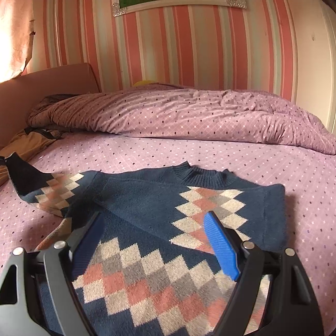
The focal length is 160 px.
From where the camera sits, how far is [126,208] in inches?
13.62

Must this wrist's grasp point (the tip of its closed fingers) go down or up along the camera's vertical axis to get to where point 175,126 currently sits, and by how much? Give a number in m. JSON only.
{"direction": "up", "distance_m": 0.209}

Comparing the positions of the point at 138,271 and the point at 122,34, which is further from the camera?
the point at 122,34

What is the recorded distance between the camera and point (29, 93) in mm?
768

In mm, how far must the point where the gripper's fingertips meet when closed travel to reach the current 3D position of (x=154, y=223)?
197

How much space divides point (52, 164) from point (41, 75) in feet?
3.265

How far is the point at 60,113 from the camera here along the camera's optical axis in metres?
0.756

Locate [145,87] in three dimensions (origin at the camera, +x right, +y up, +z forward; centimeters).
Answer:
(-14.6, 55.5, 99.0)

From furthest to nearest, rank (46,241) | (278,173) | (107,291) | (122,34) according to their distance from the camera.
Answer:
1. (122,34)
2. (278,173)
3. (46,241)
4. (107,291)

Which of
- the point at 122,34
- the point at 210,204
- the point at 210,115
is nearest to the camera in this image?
the point at 210,204

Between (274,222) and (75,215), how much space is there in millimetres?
437

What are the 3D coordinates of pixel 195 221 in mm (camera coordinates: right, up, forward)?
(57, -107, 303)

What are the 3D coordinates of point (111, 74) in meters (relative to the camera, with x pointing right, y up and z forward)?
(-0.603, 1.049, 1.468)

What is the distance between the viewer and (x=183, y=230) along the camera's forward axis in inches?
11.27

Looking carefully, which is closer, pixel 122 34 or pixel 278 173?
pixel 278 173

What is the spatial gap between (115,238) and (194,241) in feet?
0.505

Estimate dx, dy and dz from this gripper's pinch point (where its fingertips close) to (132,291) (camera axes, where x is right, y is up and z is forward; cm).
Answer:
(-3.9, -15.5, 6.1)

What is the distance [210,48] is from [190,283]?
5.382 ft

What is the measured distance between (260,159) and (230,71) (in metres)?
1.162

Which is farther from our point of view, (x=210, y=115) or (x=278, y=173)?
(x=210, y=115)

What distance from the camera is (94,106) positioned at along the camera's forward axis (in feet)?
2.360

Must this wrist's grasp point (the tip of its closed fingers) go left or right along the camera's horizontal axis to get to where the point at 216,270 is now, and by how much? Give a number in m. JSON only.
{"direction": "right", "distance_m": 0.097}

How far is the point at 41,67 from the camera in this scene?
2.889 feet

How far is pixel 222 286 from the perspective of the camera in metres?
0.194

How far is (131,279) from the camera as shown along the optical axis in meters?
0.209

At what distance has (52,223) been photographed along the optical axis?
0.997 ft

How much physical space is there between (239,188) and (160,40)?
60.39 inches
